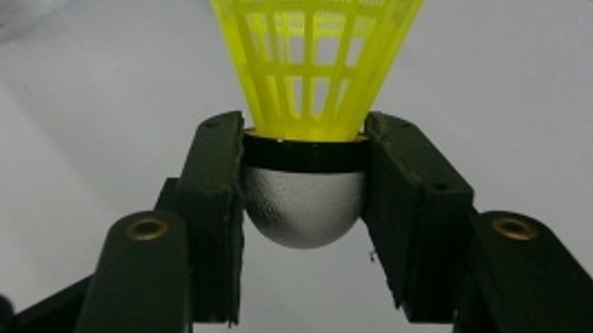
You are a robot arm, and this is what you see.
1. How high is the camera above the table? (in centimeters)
The lens's height over the table is 21.5 centimetres.
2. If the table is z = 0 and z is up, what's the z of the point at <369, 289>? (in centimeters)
The point at <369, 289> is 0.0 centimetres above the table.
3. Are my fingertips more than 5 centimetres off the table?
Yes.
